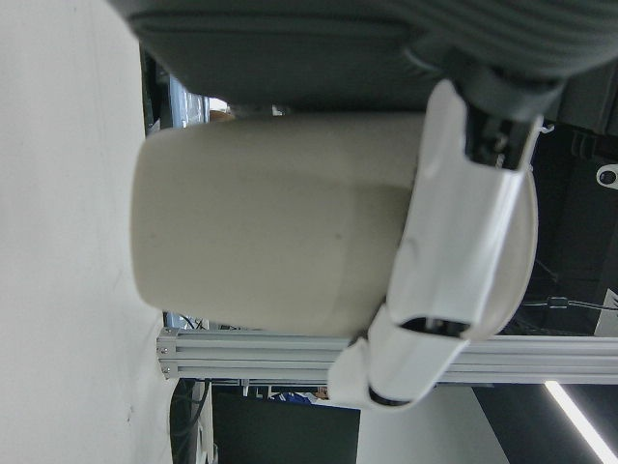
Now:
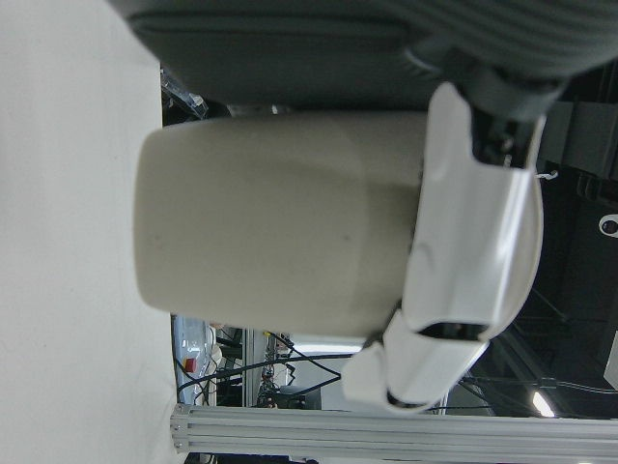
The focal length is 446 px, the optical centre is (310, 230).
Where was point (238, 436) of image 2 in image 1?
[231, 359]
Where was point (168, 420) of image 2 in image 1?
[154, 343]
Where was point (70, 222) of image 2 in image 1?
[17, 63]
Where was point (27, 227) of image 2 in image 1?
out of view
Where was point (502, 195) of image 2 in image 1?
moved
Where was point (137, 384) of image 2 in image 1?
[115, 290]
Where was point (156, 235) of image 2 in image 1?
moved
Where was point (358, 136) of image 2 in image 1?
moved
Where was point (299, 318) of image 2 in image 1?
moved
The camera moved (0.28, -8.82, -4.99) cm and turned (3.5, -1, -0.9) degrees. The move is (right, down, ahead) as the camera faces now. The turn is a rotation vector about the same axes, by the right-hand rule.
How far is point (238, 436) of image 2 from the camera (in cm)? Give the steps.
Same point in image 1: (231, 359)
Lens distortion: small
Corrected for the turn = (231, 359) rotated by (-3.5, 1, 0.9) degrees = (235, 387)
Disparity in y = 387 - 436 = -49 px
Pixels from centre = 387 - 230 = 157 px
Depth = (focal length · move down - pixels from centre · move ahead) / disparity = (446 · (-8.82) - 157 · (-4.99)) / (-49) = (-3933.72 - (-783.43)) / (-49) = -3150.29 / (-49) = 64.3 cm
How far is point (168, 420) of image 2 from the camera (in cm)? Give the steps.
Same point in image 1: (154, 343)
Lens distortion: small
Corrected for the turn = (154, 343) rotated by (-3.5, 1, 0.9) degrees = (158, 369)
Disparity in y = 369 - 420 = -51 px
Pixels from centre = 369 - 230 = 139 px
Depth = (focal length · move down - pixels from centre · move ahead) / disparity = (446 · (-8.82) - 139 · (-4.99)) / (-51) = (-3933.72 - (-693.61)) / (-51) = -3240.11 / (-51) = 63.5 cm
